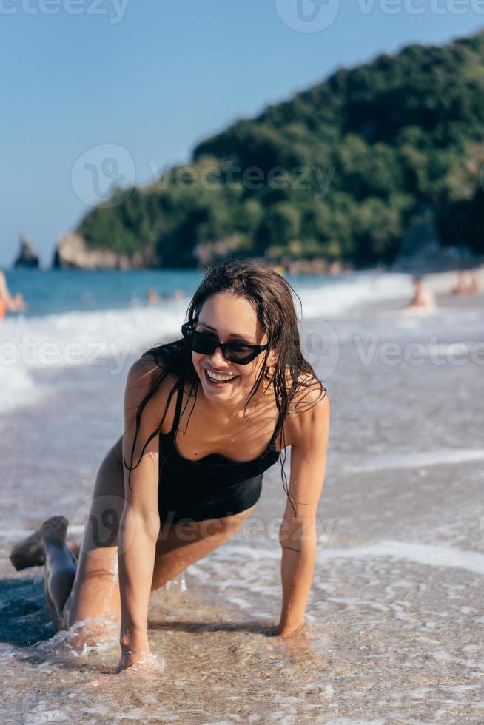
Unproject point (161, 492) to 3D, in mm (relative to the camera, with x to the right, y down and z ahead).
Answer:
(-294, 476, 2947)

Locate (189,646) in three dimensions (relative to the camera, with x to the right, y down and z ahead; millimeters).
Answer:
(-192, 1031, 2916)

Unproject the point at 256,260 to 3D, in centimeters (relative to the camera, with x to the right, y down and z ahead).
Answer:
(5, -33, 264)

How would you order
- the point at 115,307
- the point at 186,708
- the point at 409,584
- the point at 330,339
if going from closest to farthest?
the point at 186,708, the point at 409,584, the point at 330,339, the point at 115,307

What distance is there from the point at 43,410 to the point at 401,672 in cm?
586

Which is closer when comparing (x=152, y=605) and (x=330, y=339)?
(x=152, y=605)

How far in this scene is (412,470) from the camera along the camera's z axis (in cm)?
525

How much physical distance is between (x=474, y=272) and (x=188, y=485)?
3972 centimetres

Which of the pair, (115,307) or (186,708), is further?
(115,307)

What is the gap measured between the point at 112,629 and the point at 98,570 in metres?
0.22

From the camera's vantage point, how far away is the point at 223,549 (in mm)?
4082

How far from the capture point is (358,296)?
38.3 meters

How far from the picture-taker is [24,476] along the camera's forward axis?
17.4 feet

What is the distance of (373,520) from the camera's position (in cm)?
437

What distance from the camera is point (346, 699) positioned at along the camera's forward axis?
242 cm

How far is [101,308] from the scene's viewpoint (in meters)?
37.4

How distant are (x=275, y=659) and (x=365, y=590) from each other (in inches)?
30.8

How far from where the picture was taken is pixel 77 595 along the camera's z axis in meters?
3.03

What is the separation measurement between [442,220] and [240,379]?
79304 millimetres

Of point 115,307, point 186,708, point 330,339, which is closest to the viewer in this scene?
point 186,708

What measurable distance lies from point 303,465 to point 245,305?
0.66 metres

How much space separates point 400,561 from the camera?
3754 millimetres

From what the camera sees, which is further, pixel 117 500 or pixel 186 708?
pixel 117 500
